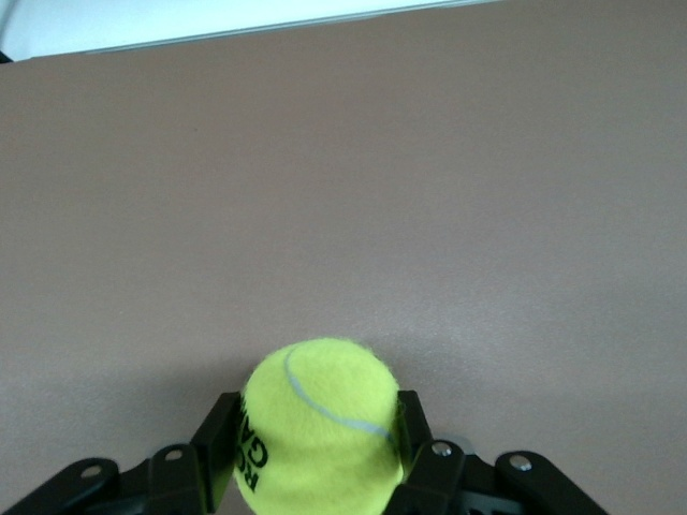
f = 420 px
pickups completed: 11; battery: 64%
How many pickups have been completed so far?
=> 11 pickups
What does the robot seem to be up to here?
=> It seems to be picking up or holding a ball with its gripper.
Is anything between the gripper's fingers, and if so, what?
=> A yellow-green tennis ball
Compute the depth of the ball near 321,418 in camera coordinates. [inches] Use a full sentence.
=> The ball near 321,418 is at a depth of 5.3 inches.
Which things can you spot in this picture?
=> A tennis ball, black gripper fingers, a plain greyish-brown surface
